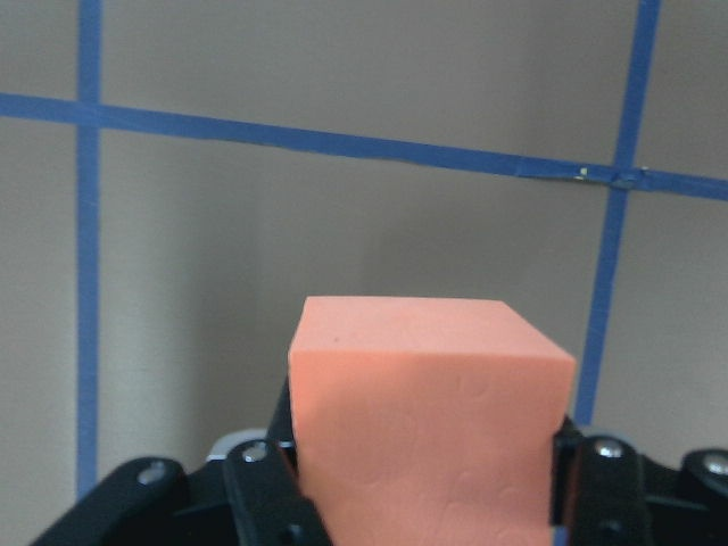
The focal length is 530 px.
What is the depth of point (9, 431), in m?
0.25
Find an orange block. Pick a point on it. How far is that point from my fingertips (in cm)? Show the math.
Where the fingertips would meet: at (411, 400), depth ≈ 15.9 cm
Orange block: at (428, 403), depth ≈ 11.3 cm
Forward = object depth - fingertip depth = 11.3 - 15.9 = -4.6 cm
Right of the fingertips ≈ 0.0 cm
Down from the fingertips ≈ -1.1 cm
Straight-line distance = sqrt(forward^2 + right^2 + down^2) = sqrt((-4.6)^2 + 0.0^2 + (-1.1)^2) = 4.7 cm
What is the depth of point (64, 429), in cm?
25.4
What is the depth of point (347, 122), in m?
0.24
